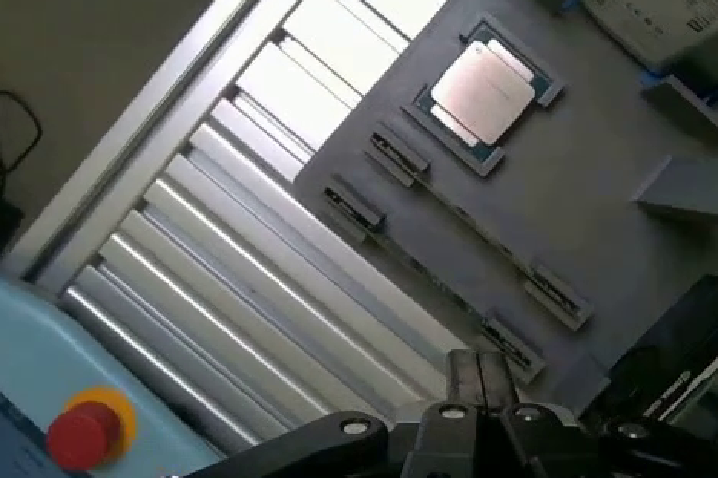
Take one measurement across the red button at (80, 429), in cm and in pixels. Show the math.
Actual size ≈ 2.8 cm
Opposite edges: (71, 410), (97, 463)
Size in pixels = √((97 - 71)² + (463 - 410)²) = 59 px
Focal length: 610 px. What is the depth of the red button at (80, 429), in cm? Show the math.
Depth = focal length × actual size / size in pixels = 610 × 2.8 / 59 = 28.9 cm
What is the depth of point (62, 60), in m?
1.18
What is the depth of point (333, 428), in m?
0.10
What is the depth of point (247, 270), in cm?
33.6
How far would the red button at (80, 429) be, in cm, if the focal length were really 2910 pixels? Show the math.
Depth = focal length × actual size / size in pixels = 2910 × 2.8 / 59 = 138.1 cm
